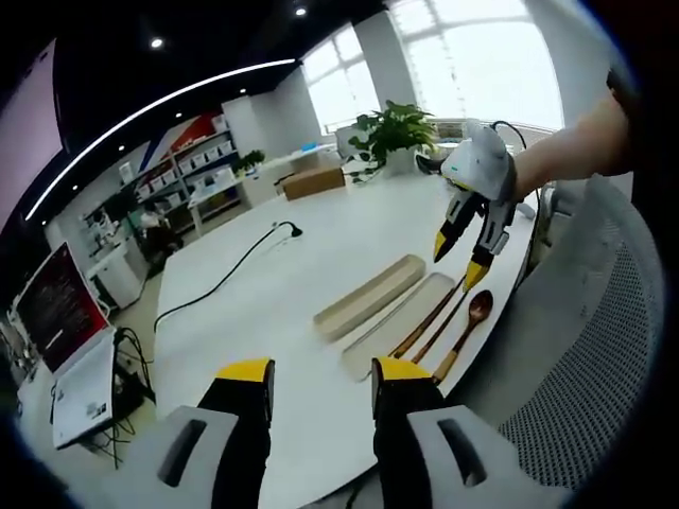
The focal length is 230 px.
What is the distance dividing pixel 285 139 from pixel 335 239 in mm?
5527

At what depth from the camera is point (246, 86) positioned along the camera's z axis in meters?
4.27

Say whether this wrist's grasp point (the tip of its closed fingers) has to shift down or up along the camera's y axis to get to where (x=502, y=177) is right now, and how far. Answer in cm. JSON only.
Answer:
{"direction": "up", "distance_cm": 13.3}

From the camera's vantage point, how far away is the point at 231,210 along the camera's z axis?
4443 millimetres

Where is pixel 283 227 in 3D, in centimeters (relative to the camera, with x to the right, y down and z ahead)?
(-18.5, -10.7, 81.0)

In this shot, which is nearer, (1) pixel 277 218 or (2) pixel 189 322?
(2) pixel 189 322

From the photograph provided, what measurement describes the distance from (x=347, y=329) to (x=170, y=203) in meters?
5.71

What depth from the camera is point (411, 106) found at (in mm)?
880

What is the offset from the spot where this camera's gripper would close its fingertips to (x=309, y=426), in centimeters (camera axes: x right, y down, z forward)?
(-3.0, 17.1, 10.6)

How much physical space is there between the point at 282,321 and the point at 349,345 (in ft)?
0.48

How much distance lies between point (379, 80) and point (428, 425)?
3.68 meters

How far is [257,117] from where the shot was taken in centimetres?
471.3

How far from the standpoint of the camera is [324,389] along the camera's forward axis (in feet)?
0.91

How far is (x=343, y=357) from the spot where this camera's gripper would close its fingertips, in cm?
21.6

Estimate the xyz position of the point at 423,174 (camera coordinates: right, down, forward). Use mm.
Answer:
(420, -384, 942)

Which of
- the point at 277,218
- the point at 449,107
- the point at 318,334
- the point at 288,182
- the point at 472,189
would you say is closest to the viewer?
the point at 472,189

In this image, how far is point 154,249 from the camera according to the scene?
3.17m

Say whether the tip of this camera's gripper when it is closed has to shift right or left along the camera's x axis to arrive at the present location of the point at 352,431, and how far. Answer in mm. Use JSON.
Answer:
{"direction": "right", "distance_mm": 26}

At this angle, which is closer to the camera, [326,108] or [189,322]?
[189,322]

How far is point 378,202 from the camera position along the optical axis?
77.7 cm

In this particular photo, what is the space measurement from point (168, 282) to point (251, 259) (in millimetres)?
415

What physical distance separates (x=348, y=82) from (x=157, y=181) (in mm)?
4752

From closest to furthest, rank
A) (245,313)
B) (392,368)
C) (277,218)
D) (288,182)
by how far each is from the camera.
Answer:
(392,368) → (245,313) → (277,218) → (288,182)

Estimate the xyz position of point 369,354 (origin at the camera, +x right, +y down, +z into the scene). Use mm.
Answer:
(53, 145, 307)

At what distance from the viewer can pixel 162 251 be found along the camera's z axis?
324.0cm

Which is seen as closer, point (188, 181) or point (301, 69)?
point (301, 69)

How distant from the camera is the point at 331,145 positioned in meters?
3.18
